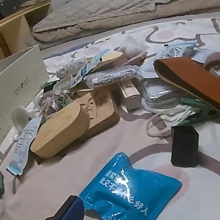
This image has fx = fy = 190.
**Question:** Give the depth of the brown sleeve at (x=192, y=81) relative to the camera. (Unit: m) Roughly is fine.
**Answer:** About 0.19 metres

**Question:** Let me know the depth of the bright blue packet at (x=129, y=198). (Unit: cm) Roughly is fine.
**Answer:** About 13 centimetres

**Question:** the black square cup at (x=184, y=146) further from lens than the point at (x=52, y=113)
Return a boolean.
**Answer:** False

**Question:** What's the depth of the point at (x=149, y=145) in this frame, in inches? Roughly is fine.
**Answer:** About 7 inches

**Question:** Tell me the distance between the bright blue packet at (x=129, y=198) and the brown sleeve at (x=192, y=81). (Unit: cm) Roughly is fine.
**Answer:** About 14 centimetres

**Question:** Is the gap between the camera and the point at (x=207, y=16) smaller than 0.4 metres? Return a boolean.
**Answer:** False

